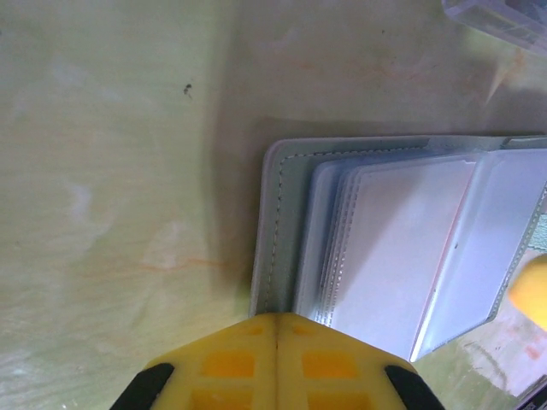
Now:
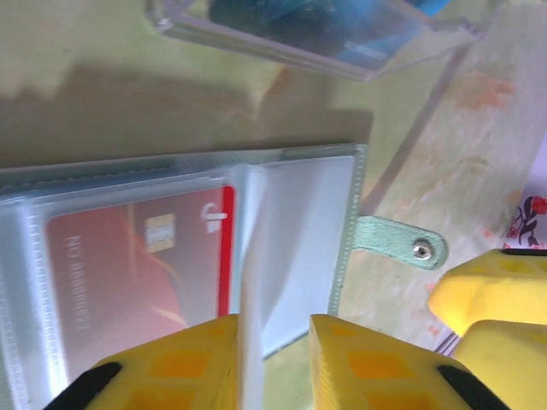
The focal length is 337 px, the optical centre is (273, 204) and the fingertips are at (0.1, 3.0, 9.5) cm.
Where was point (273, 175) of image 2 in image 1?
[496, 163]
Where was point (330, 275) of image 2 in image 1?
[503, 274]
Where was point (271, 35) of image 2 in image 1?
[540, 17]
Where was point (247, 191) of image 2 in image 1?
[473, 177]
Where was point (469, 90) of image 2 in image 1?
out of view
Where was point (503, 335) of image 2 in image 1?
out of view
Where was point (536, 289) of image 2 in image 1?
out of view
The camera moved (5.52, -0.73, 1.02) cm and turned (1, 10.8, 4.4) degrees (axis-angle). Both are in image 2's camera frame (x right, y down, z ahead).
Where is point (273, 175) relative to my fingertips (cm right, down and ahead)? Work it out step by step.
In image 1: (496, 163)
Lens distortion: small
Corrected for the turn = (496, 163) rotated by (-1, -10.8, -4.4) degrees = (411, 160)
Shift in x = 411 - 273 = 138 px
Pixels from centre = 411 - 273 = 138 px
Depth = (focal length * move right - pixels from centre * move ahead) / shift = (337 * 5.52 - 138 * 1.02) / 138 = (1860.24 - 140.76) / 138 = 1719.48 / 138 = 12.5 cm
Right of the camera = (x - centre x) * depth / focal length = (273 - 273) * 12.5 / 337 = 0.0 cm
Down from the camera = (y - centre y) * depth / focal length = (175 - 204) * 12.5 / 337 = -1.1 cm
From the fingertips = (right, down, depth) - fingertips = (0.0, -1.1, 12.5) - (0.1, 3.0, 9.5) = (-0.1, -4.1, 3.0) cm
Would the fingertips close on that exact spot? no
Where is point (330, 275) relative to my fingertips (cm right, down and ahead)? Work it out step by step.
In image 1: (503, 274)
Lens distortion: small
Corrected for the turn = (503, 274) rotated by (-1, -10.8, -4.4) degrees = (424, 259)
Shift in x = 424 - 330 = 94 px
Pixels from centre = 424 - 273 = 151 px
Depth = (focal length * move right - pixels from centre * move ahead) / shift = (337 * 5.52 - 151 * 1.02) / 94 = (1860.24 - 154.02) / 94 = 1706.22 / 94 = 18.2 cm
Right of the camera = (x - centre x) * depth / focal length = (330 - 273) * 18.2 / 337 = 3.1 cm
Down from the camera = (y - centre y) * depth / focal length = (275 - 204) * 18.2 / 337 = 3.8 cm
From the fingertips = (right, down, depth) - fingertips = (3.1, 3.8, 18.2) - (0.1, 3.0, 9.5) = (3.0, 0.8, 8.7) cm
Would the fingertips close on that exact spot? no
